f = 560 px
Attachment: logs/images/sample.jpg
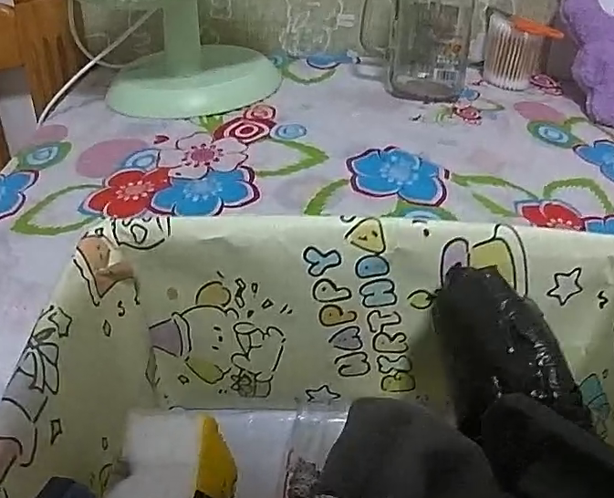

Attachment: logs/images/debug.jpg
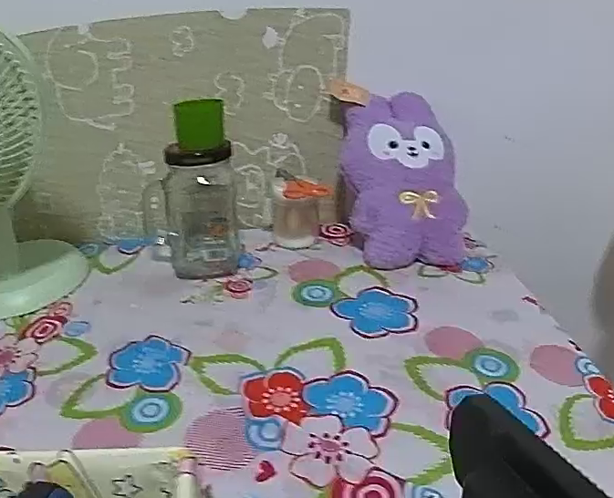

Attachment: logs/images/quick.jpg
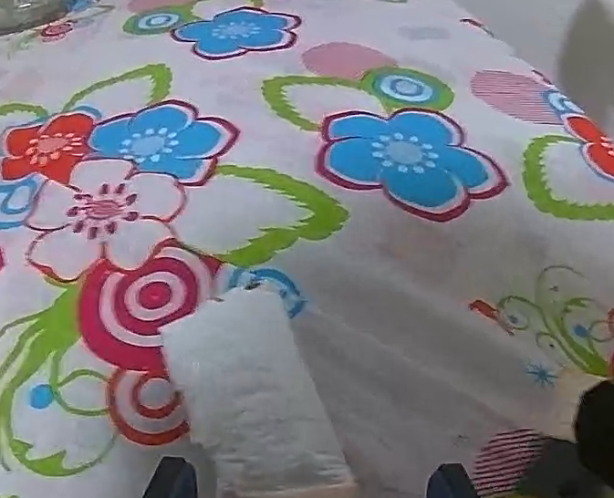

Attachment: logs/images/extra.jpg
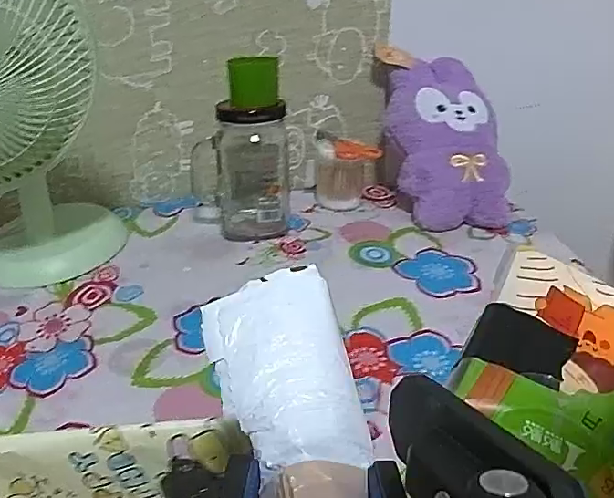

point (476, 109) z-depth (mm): 628
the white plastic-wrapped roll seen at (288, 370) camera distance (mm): 128
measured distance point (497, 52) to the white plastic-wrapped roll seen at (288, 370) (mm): 686
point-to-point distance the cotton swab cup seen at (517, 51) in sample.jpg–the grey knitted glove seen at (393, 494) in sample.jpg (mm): 541
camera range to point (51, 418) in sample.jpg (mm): 127
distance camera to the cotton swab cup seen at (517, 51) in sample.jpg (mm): 548
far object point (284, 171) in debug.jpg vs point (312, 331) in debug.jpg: point (284, 171) in debug.jpg
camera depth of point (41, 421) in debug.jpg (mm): 387
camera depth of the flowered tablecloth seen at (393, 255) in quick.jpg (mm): 192
